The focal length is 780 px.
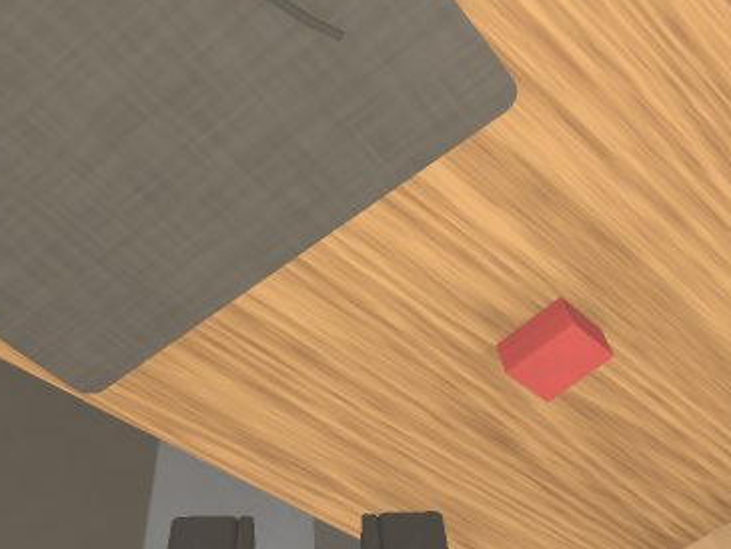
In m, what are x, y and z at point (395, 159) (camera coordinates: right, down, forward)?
(0.013, -0.052, 0.353)

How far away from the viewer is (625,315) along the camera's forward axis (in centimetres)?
43.0

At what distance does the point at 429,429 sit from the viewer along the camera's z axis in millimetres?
473

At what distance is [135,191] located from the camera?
350 mm

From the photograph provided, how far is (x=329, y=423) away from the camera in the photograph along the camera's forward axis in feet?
1.513

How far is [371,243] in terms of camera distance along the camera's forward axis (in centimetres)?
38.4

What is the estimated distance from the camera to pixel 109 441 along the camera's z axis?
77.8cm

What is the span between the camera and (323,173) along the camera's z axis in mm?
354

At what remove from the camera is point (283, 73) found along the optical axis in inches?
12.65

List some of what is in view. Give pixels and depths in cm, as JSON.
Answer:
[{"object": "block", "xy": [553, 349], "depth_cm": 41.1}]
